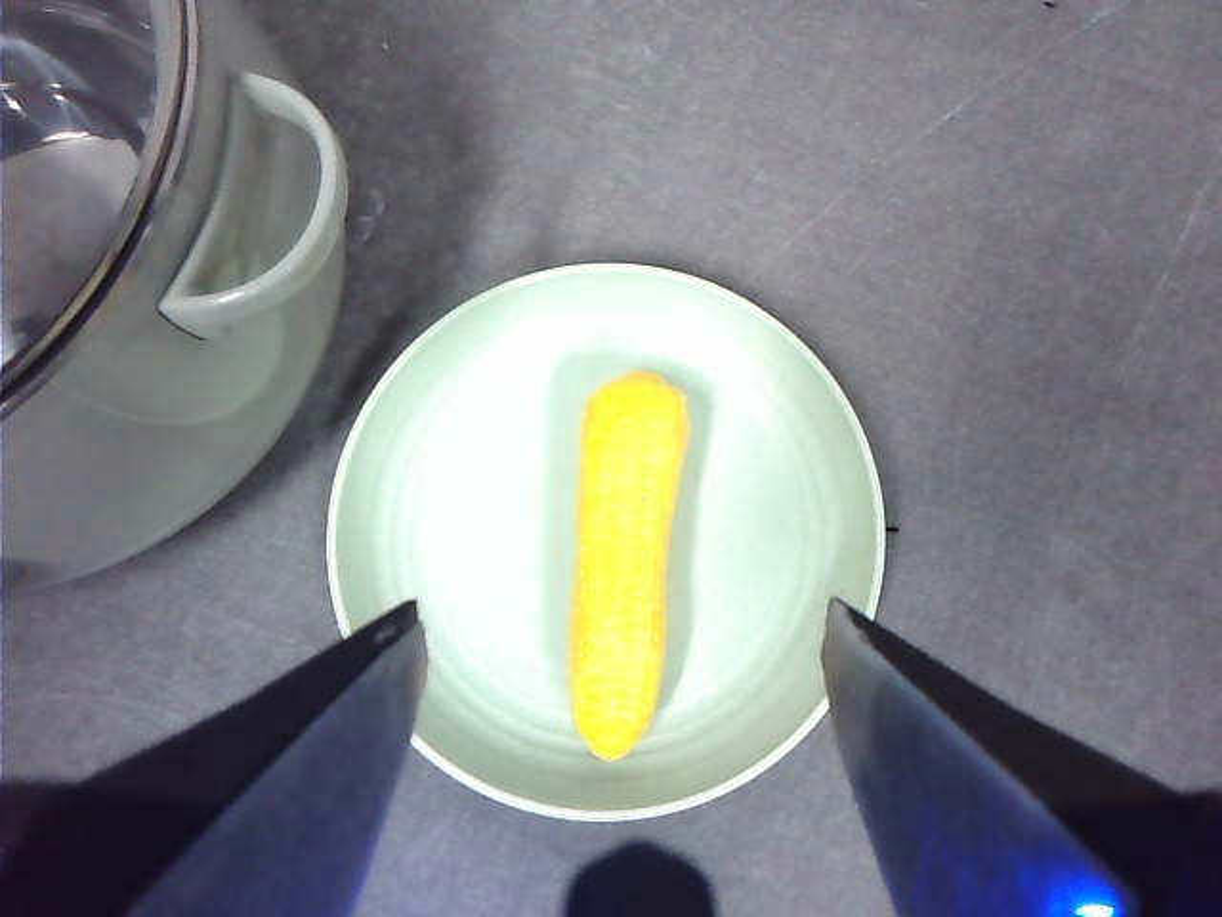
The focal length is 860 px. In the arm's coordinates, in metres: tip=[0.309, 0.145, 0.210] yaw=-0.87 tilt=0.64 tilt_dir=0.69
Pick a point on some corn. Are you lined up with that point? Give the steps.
Corn: at (634, 434)
Where the gripper would land if lowered vertically: (615, 661)
Offset right in the picture ≈ 0.005 m
Offset up in the picture ≈ 0.077 m
Picture right, in the arm's axes = (cos(yaw), sin(yaw)) = (cos(-0.87), sin(-0.87)) = (0.645, -0.764)
Picture up, in the arm's axes = (-sin(yaw), cos(yaw)) = (0.764, 0.645)
Move = offset right · picture right + offset up · picture up = 0.005 · (0.645, -0.764) + 0.077 · (0.764, 0.645) = (0.062, 0.046) m
New position = tip + move = (0.309, 0.145) + (0.062, 0.046) = (0.371, 0.191) m
Length of the move = √(0.062² + 0.046²) = 0.077 m
Lined up (within 0.02 m)? 0.077 ≥ 0.02, so no
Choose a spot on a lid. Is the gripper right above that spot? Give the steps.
Lid: at (90, 67)
Where the gripper would land if lowered vertically: (615, 661)
Offset right in the picture ≈ -0.206 m
Offset up in the picture ≈ 0.218 m
Picture right, in the arm's axes = (cos(yaw), sin(yaw)) = (cos(-0.87), sin(-0.87)) = (0.645, -0.764)
Picture up, in the arm's axes = (-sin(yaw), cos(yaw)) = (0.764, 0.645)
Move = offset right · picture right + offset up · picture up = -0.206 · (0.645, -0.764) + 0.218 · (0.764, 0.645) = (0.034, 0.298) m
New position = tip + move = (0.309, 0.145) + (0.034, 0.298) = (0.343, 0.443) m
Length of the move = √(0.034² + 0.298²) = 0.300 m
Lined up (within 0.02 m)? 0.300 ≥ 0.02, so no
